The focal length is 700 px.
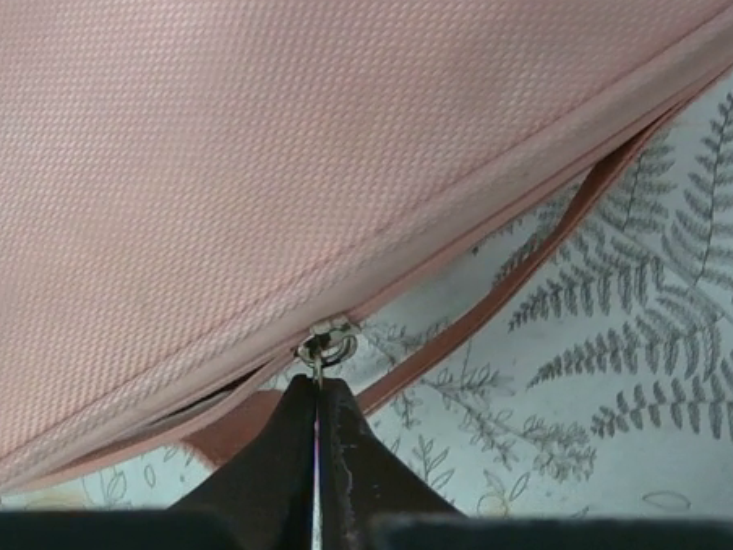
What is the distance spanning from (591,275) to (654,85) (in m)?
0.10

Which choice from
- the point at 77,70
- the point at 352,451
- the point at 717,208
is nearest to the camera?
the point at 352,451

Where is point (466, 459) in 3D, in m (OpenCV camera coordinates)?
(0.030, 0.057, 0.215)

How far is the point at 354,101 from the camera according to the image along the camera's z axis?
118 millimetres

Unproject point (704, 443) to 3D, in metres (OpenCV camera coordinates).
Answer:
(0.096, 0.048, 0.203)

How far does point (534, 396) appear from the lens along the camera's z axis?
21.1 centimetres

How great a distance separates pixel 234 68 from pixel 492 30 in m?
0.04

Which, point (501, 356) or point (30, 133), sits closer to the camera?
point (30, 133)

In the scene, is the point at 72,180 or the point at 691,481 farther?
the point at 691,481

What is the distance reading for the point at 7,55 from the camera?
13.0 cm

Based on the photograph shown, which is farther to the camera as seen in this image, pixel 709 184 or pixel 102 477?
pixel 102 477

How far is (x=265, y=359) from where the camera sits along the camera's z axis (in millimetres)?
127

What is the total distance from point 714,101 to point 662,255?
4.5cm

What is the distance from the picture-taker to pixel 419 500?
0.266 ft

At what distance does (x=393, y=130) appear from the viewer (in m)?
0.12

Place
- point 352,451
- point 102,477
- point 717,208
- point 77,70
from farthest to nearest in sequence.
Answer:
point 102,477
point 717,208
point 77,70
point 352,451

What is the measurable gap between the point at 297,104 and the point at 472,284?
4.30 inches

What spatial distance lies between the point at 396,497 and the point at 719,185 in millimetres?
161

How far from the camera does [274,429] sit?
0.359 ft

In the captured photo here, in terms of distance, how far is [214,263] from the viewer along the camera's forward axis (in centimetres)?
12.3

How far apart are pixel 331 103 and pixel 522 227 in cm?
10.7

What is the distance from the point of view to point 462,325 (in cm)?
21.3

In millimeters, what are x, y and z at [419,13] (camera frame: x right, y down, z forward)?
(8, -42, 115)
